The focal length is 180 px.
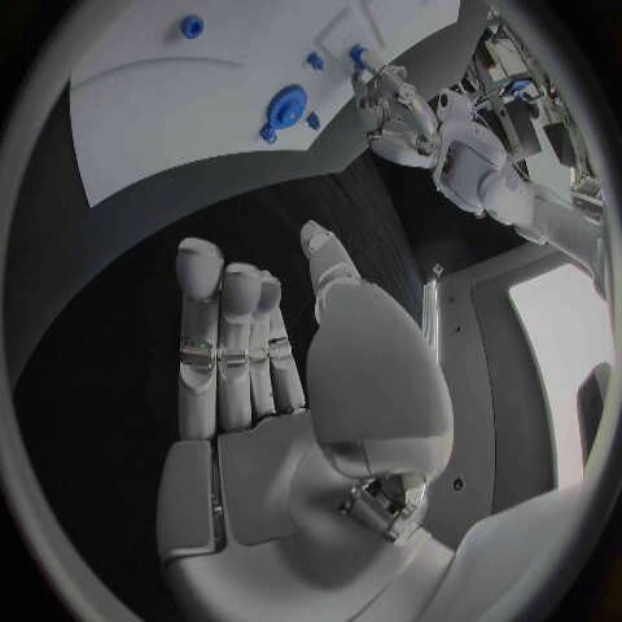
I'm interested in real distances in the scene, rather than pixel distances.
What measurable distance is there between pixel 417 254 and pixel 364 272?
1668mm

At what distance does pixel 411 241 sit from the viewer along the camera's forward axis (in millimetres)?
2287

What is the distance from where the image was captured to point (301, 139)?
11.26 inches

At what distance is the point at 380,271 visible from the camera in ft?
4.990

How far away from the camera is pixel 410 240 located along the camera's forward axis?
90.34 inches

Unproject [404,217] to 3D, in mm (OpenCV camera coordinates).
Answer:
(1417, -1080, 2156)

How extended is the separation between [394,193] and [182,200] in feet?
8.469

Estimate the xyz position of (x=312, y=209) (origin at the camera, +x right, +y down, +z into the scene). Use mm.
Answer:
(41, -509, 1029)

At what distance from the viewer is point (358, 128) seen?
1.270 ft

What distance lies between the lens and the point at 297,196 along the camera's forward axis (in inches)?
37.48

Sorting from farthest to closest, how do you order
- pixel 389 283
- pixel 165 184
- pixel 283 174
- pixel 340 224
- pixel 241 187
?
pixel 389 283 → pixel 340 224 → pixel 283 174 → pixel 241 187 → pixel 165 184

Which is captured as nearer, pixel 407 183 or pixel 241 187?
pixel 241 187

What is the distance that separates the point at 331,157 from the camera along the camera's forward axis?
0.481 meters

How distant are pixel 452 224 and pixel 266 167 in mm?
2765

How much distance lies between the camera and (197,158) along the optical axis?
6.43 inches

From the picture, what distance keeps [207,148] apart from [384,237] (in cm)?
182.9

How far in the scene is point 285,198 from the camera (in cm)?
87.3

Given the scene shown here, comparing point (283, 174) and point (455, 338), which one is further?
point (455, 338)

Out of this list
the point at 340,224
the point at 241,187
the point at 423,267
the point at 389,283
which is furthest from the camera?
the point at 423,267

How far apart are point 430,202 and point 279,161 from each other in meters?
2.535

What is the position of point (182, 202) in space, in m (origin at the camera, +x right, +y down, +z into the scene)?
(-0.196, -0.136, 0.213)

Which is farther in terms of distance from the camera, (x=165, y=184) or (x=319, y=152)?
(x=319, y=152)

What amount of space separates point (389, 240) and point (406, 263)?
50.0cm
